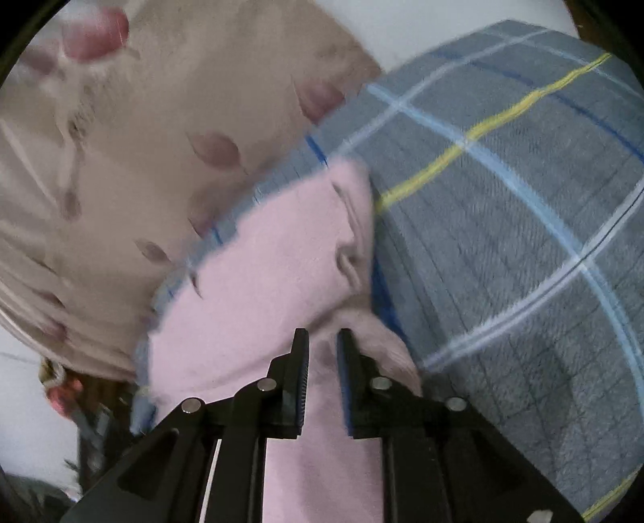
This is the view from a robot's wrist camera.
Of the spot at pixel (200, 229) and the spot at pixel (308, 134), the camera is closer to the spot at pixel (308, 134).
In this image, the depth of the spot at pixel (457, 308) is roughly 4.1 inches.
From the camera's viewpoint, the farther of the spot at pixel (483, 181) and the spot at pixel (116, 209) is the spot at pixel (116, 209).
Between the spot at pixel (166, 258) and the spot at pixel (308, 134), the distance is 14.8 inches.
